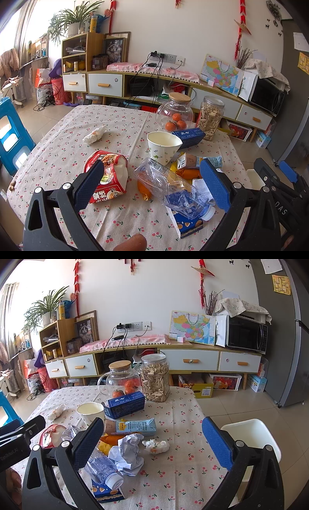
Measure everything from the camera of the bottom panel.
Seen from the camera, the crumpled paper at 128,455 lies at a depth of 186 millimetres.
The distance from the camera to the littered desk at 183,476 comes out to 187 millimetres.
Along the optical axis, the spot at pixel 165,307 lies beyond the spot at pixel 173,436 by 671 millimetres.
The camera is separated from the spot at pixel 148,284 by 854 millimetres.
